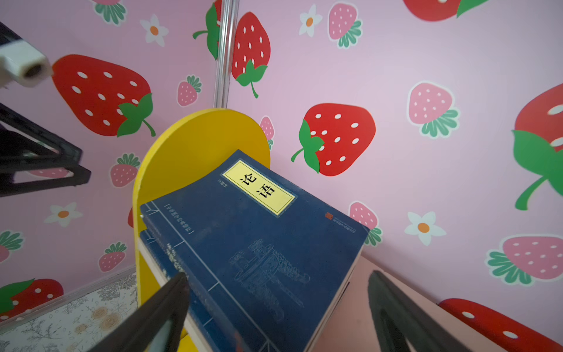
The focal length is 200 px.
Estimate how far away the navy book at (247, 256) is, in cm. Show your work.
Physical size ≈ 19.0 cm
Edge pixels: (154, 199), (333, 308)
Size in the image = √((333 − 154)² + (308 − 199)²) = 210 px
Depth = focal length × physical size ÷ size in the image = 200 × 19.0 ÷ 210 = 18.1 cm
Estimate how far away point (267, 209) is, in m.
0.204
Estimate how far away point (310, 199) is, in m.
0.216
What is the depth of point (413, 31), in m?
0.355
